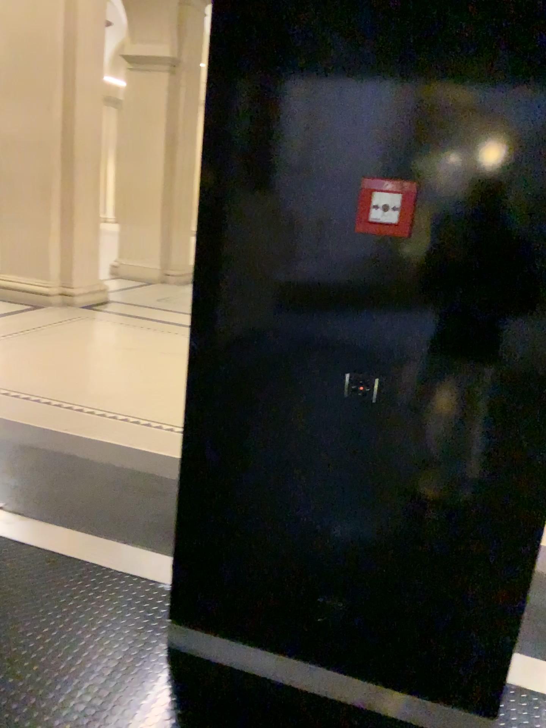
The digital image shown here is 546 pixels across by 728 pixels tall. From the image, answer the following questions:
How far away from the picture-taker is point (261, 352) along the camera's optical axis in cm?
169

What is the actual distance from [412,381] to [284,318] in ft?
1.24

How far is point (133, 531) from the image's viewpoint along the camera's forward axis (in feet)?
8.41

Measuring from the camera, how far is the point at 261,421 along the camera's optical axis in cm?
173

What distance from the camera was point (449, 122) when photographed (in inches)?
55.6

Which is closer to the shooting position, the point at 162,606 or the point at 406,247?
the point at 406,247

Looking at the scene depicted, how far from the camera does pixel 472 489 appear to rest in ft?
5.21

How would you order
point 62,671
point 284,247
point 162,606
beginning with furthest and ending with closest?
point 162,606 > point 62,671 > point 284,247

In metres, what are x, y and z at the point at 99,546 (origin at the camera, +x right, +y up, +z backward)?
(-0.69, -0.76, -2.43)

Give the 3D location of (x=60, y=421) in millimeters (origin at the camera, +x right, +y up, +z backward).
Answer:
(-1283, -392, -3660)

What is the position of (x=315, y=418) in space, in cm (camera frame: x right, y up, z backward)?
(12, -17, -168)

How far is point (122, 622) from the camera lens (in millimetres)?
2057

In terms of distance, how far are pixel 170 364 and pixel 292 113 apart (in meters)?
3.51

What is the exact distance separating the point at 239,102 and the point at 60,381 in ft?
10.5

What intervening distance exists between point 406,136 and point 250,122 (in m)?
0.40

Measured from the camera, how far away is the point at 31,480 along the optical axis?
291 cm

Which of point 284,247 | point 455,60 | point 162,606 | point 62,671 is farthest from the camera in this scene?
point 162,606

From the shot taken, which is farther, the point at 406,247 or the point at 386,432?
the point at 386,432

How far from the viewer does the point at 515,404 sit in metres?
1.49

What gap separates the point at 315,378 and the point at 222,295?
347 millimetres

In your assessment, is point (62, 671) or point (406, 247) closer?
point (406, 247)

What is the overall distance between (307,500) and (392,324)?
571 mm

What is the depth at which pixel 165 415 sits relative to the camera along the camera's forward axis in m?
3.86
